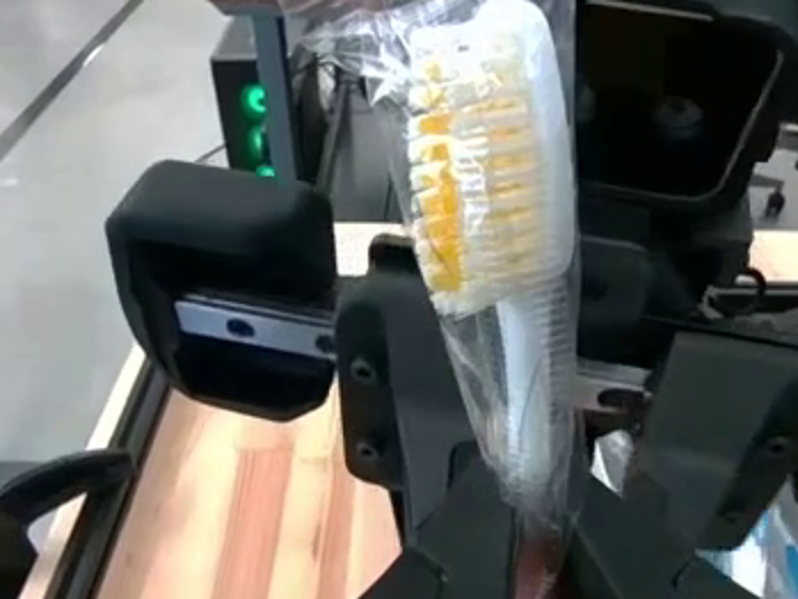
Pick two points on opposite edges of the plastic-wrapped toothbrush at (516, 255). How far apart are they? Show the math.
True size ≈ 1.8 cm
Opposite edges: (418, 262), (571, 252)
Apparent size = sqrt((571 - 418)^2 + (262 - 252)^2) = 153 px
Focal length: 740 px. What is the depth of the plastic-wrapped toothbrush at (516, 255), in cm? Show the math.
Depth = focal length * true size / apparent size = 740 * 1.8 / 153 = 8.7 cm
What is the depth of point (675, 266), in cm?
15.3
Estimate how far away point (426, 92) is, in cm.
8.7
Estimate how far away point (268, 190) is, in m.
0.149
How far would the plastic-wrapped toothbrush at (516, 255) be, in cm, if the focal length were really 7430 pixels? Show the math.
Depth = focal length * true size / apparent size = 7430 * 1.8 / 153 = 87.4 cm
